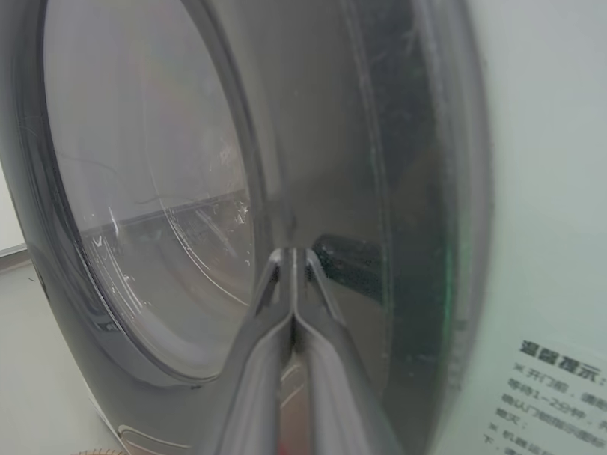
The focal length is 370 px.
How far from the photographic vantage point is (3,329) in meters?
0.845

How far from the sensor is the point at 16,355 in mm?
750

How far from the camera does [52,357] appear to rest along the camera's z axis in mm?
752

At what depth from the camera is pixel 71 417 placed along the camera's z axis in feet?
1.955

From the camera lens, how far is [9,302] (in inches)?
35.03

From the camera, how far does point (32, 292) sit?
3.033ft
